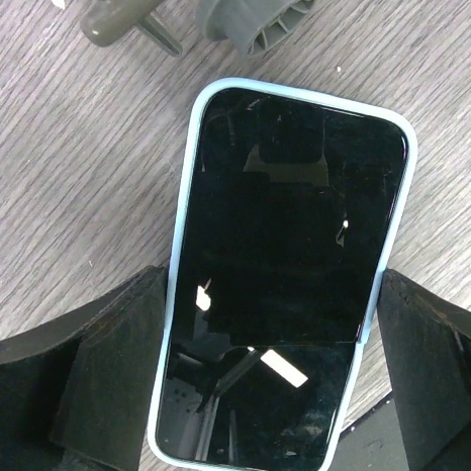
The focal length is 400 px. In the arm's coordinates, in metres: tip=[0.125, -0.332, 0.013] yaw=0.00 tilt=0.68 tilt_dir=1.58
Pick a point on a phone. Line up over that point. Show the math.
Phone: pixel (286, 279)
Going straight down, the gripper lands at: (273, 279)
Offset right in the picture ~ 0.005 m
Offset up in the picture ~ 0.002 m
Picture right, in the arm's axes = (cos(yaw), sin(yaw)) = (cos(0.00), sin(0.00)) = (1.000, 0.000)
Picture up, in the arm's axes = (-sin(yaw), cos(yaw)) = (0.000, 1.000)
Move = offset right * picture right + offset up * picture up = 0.005 * (1.000, 0.000) + 0.002 * (0.000, 1.000) = (0.005, 0.002) m
New position = tip + move = (0.125, -0.332) + (0.005, 0.002) = (0.130, -0.330) m
Length of the move = sqrt(0.005**2 + 0.002**2) = 0.005 m
Already lined up (within 0.02 m)? 0.005 < 0.02, so yes
